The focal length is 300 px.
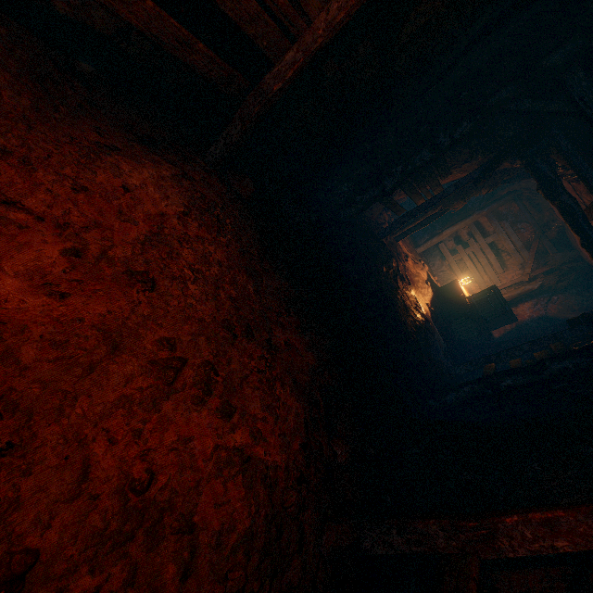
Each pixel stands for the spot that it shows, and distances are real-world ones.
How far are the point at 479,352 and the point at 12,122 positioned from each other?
1177cm

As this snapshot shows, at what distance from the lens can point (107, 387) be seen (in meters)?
1.83

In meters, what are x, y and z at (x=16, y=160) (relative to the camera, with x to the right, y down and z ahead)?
(-1.92, -0.93, 2.03)

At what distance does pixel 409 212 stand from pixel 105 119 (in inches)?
288

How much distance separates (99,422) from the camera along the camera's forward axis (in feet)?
5.66

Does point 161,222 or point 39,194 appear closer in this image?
point 39,194

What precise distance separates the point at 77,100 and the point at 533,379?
6.74m

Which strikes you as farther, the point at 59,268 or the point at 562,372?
the point at 562,372

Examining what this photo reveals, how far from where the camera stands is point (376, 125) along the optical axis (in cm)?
484

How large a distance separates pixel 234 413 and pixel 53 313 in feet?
4.46

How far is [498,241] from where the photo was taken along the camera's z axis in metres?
12.3

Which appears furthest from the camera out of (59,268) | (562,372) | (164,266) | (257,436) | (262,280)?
(562,372)

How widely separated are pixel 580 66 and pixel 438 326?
6699mm

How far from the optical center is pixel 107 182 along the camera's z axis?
2461 millimetres

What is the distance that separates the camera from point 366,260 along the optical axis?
6.62m

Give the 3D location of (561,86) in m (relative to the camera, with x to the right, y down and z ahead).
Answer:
(4.16, -3.30, 4.67)

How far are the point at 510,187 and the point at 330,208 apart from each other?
365 inches

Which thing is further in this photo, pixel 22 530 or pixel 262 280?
pixel 262 280

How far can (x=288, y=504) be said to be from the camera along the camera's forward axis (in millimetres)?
2205

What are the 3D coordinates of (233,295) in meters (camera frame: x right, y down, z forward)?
(-0.63, -0.01, 2.97)

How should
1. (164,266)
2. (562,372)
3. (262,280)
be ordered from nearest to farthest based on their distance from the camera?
(164,266) → (262,280) → (562,372)

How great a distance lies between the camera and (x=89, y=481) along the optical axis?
1585 millimetres

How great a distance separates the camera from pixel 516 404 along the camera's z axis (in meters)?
4.64
